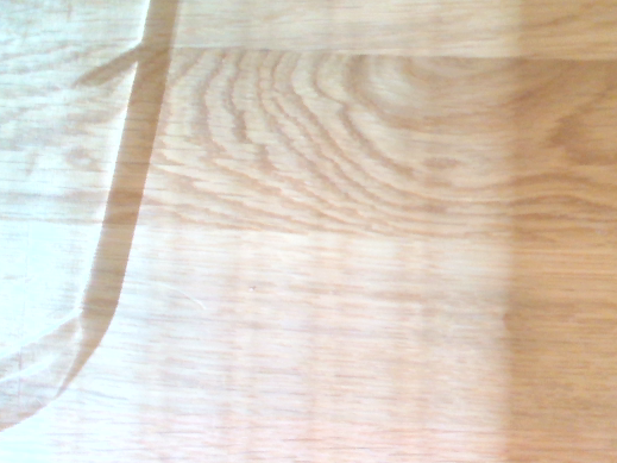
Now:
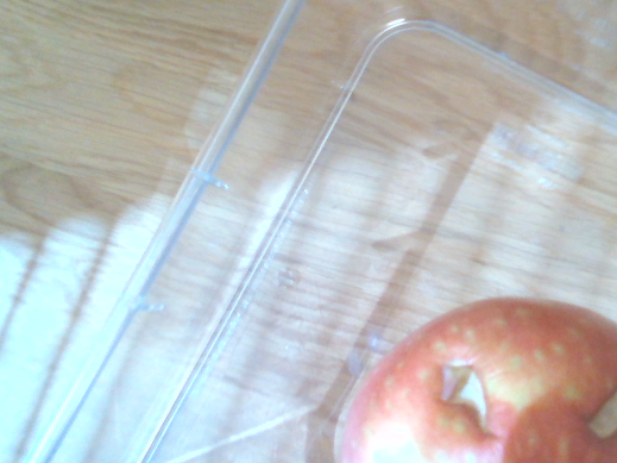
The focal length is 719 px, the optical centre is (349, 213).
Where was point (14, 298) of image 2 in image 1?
out of view
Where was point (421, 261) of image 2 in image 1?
out of view
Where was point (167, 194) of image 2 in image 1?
out of view
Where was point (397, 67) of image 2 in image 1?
out of view
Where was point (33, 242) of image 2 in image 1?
out of view
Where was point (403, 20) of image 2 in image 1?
out of view
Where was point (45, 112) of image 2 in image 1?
out of view
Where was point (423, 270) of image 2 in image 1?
out of view
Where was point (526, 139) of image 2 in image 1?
out of view
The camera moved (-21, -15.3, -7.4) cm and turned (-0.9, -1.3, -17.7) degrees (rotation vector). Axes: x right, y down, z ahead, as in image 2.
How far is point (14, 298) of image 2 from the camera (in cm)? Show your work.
Same point in image 1: out of view, so can't triangulate
Depth by eye ≈ 26.0 cm
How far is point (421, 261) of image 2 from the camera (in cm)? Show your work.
Same point in image 1: out of view, so can't triangulate
Depth by eye ≈ 26.6 cm
